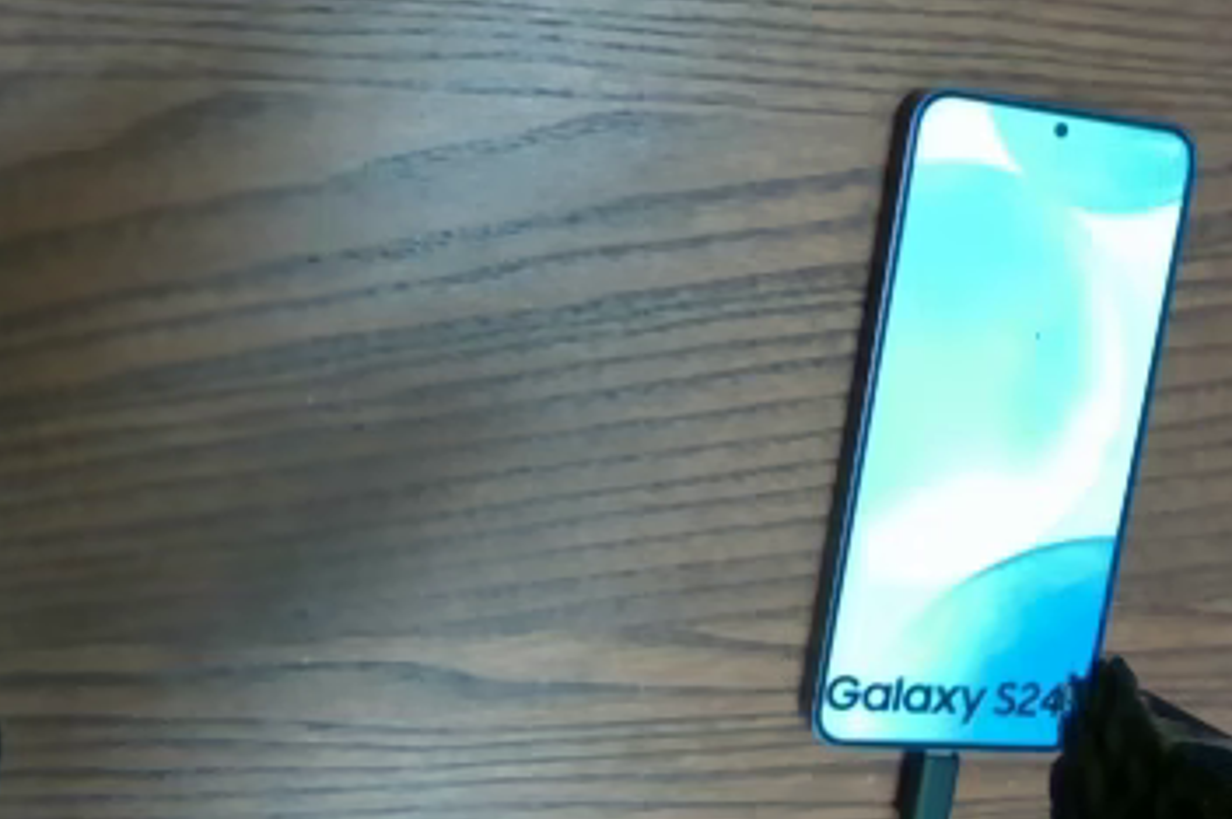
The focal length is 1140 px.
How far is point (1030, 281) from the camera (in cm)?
26.7
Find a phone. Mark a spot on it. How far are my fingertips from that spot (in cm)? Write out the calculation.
Where the fingertips would meet: pixel (524, 736), depth: about 9.5 cm
Phone: pixel (1034, 215), depth: about 26.5 cm
Ahead = object depth - fingertip depth = 26.5 - 9.5 = 17.0 cm
Right of the fingertips: about 11.7 cm
Down from the fingertips: about -6.2 cm
Distance = sqrt(ahead^2 + right^2 + down^2) = sqrt(17.0^2 + 11.7^2 + (-6.2)^2) = 21.5 cm
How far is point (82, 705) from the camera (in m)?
0.246
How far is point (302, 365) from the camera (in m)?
0.245
